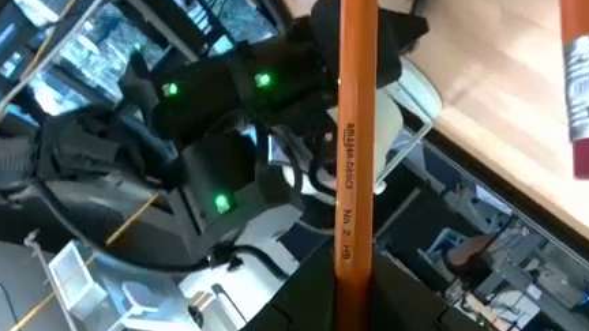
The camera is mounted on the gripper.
Estimate the distance from the camera to the point at x=540, y=117.
Its depth is about 35 centimeters.
Do you think the pencil at x=355, y=146 or the point at x=221, y=318 is closer to the camera?
Looks like the pencil at x=355, y=146.
Which is the more distant of the point at x=496, y=316 and the point at x=36, y=288?
Looks like the point at x=36, y=288.
The point at x=197, y=29 nearer to the lens than the point at x=27, y=296?
Yes.
